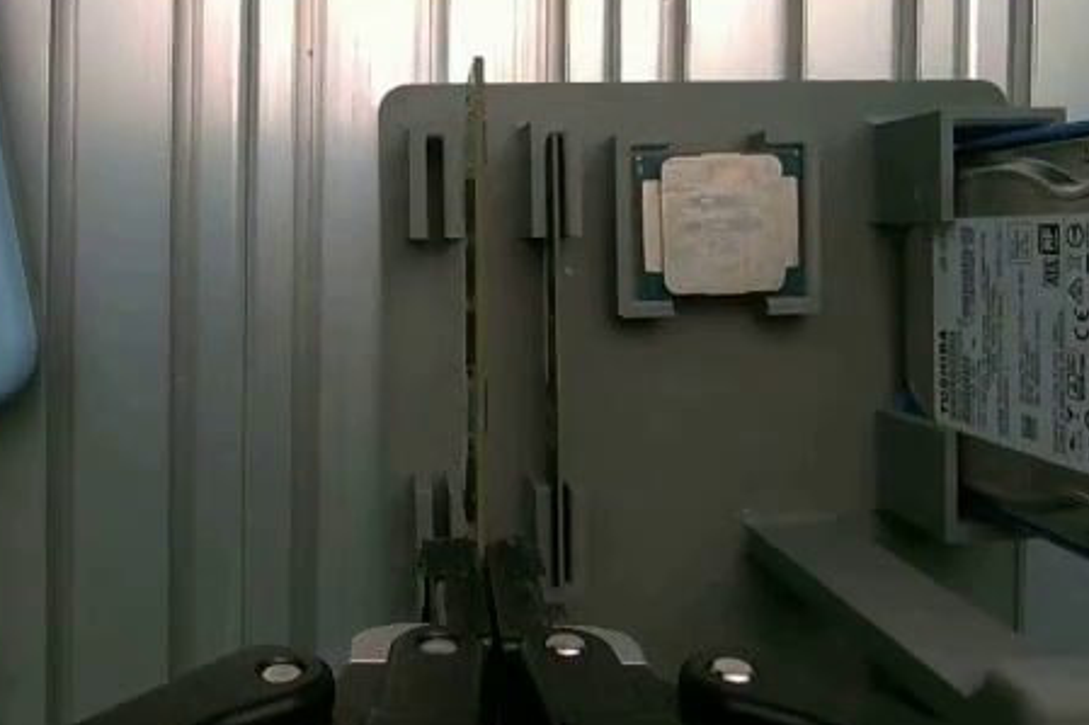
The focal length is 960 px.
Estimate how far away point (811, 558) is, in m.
0.276
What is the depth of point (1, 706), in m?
0.307
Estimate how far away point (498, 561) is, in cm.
13.8
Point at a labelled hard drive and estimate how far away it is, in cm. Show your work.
Position in the image: (1056, 299)
Edges: (1055, 127), (1055, 537)
Size in pixels = 537 − 127 = 410 px
Physical size ≈ 10.5 cm
Distance = focal length × physical size / size in pixels = 960 × 10.5 / 410 = 24.6 cm
